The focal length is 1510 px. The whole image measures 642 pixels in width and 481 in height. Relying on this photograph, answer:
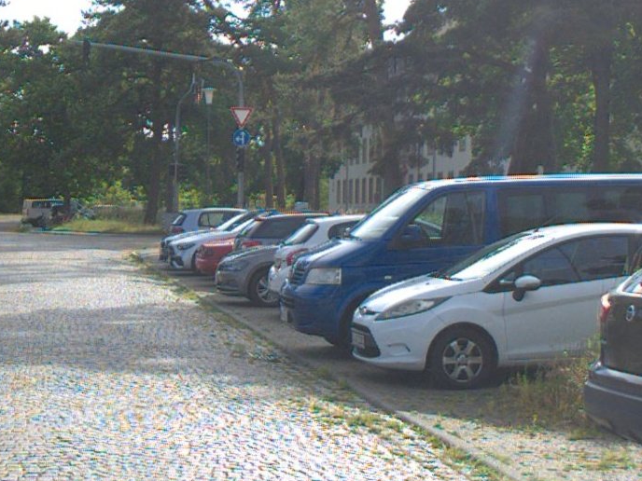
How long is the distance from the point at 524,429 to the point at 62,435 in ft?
12.4

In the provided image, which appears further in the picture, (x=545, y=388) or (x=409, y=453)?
(x=545, y=388)

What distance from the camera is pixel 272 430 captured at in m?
10.8

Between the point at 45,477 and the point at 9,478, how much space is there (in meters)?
0.28

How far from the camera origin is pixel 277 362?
1664 cm

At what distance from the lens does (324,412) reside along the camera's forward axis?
1228 centimetres

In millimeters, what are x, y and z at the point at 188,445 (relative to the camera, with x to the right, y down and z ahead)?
(-861, 1275, 9826)

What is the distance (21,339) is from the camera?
674 inches

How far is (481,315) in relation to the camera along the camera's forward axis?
1439 cm

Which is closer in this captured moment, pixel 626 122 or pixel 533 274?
pixel 533 274

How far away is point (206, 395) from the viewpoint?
1288 centimetres

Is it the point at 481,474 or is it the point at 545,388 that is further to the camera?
the point at 545,388

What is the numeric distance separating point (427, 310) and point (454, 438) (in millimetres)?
3349

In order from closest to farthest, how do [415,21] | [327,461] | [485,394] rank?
1. [327,461]
2. [485,394]
3. [415,21]

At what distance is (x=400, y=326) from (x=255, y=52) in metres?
59.9

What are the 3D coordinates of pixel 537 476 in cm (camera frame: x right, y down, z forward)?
(131, 139, 954)

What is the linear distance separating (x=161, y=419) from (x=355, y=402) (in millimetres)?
2656

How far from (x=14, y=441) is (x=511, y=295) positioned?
6190 mm

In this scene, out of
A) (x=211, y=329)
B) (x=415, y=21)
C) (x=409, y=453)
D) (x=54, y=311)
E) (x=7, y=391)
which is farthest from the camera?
(x=415, y=21)

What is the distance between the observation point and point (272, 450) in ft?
31.8

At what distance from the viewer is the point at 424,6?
42.9 m

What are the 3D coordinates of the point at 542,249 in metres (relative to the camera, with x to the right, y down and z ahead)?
(2.08, 0.08, 14.70)

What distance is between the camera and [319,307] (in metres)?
16.7
